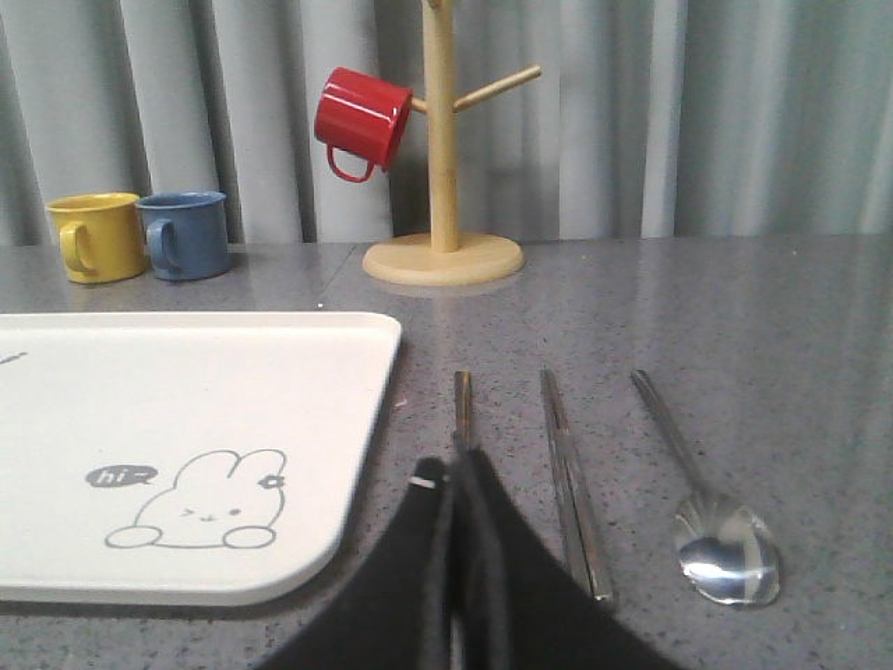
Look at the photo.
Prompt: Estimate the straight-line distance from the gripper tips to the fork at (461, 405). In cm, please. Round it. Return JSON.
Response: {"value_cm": 26}

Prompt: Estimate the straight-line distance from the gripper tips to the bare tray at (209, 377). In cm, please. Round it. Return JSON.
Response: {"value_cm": 33}

